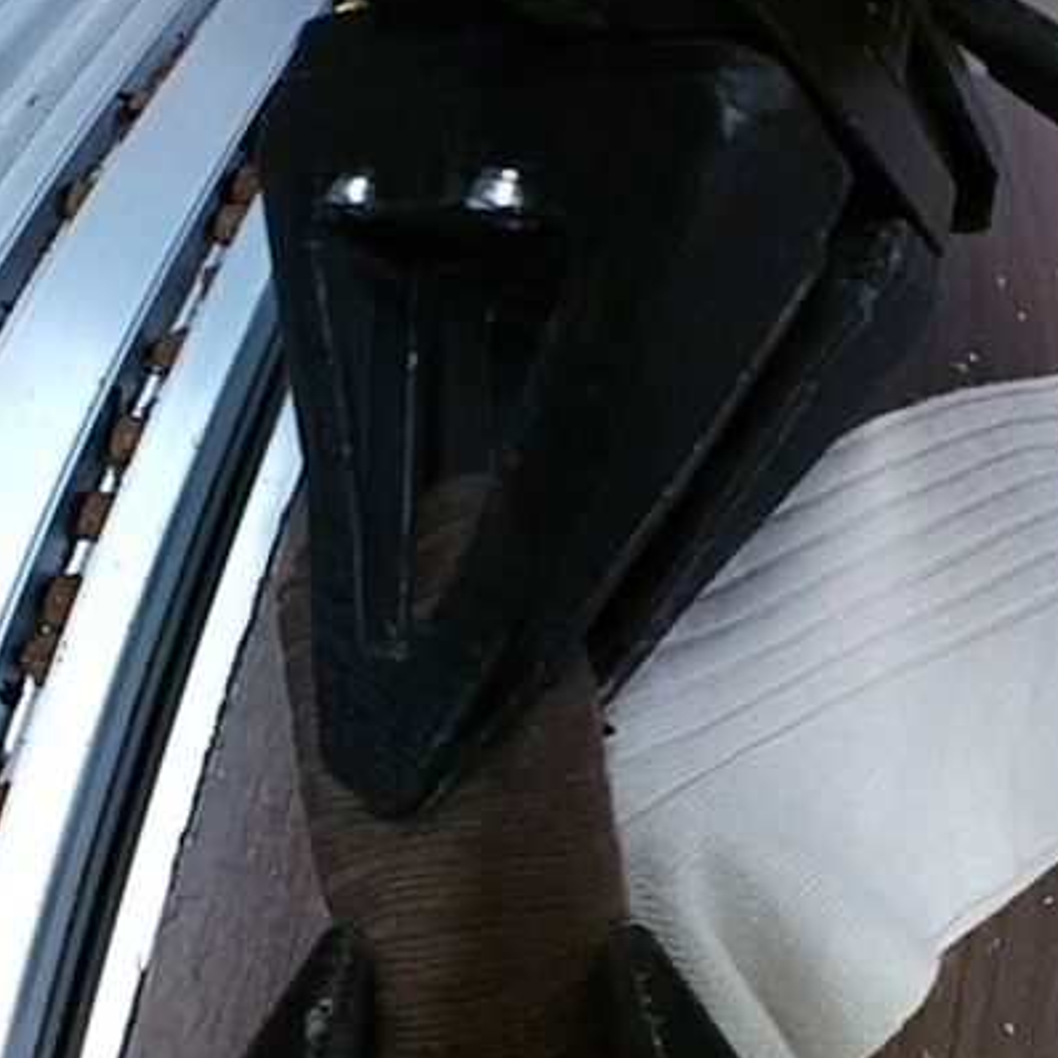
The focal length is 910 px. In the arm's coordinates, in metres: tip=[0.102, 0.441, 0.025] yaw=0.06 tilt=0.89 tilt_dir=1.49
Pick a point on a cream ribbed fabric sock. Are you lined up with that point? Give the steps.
Cream ribbed fabric sock: at (905, 705)
Going straight down, the gripper lands at: (486, 971)
Error right in the image ≈ 0.069 m
Error up in the image ≈ 0.034 m
Image right, in the arm's axes = (cos(yaw), sin(yaw)) = (cos(0.06), sin(0.06)) = (0.998, 0.060)
Image up, in the arm's axes = (-sin(yaw), cos(yaw)) = (-0.060, 0.998)
Move = error right * image right + error up * image up = 0.069 * (0.998, 0.060) + 0.034 * (-0.060, 0.998) = (0.067, 0.038) m
Target = tip + move = (0.102, 0.441) + (0.067, 0.038) = (0.169, 0.479) m
Distance to move = sqrt(0.067^2 + 0.038^2) = 0.077 m
Lined up (within 0.02 m)? 0.077 >= 0.02, so no
